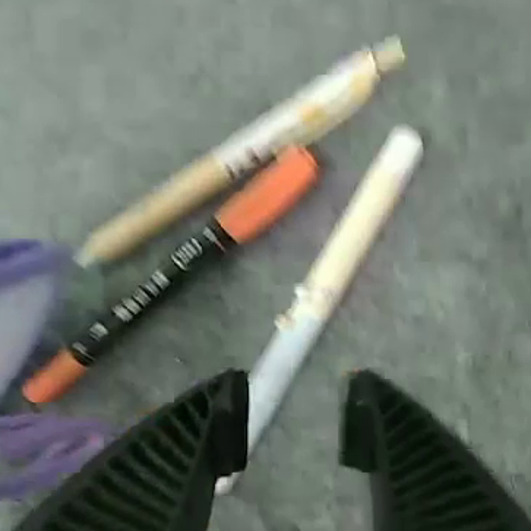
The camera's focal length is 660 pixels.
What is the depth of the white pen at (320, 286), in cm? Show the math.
Real size: about 1.6 cm
Edges: (304, 277), (343, 299)
Size in pixels = sqrt((343 - 304)^2 + (299 - 277)^2) = 45 px
Depth = focal length * real size / size in pixels = 660 * 1.6 / 45 = 23.5 cm
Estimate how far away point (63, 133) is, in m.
0.285
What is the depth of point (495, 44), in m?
0.228
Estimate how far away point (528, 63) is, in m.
0.224
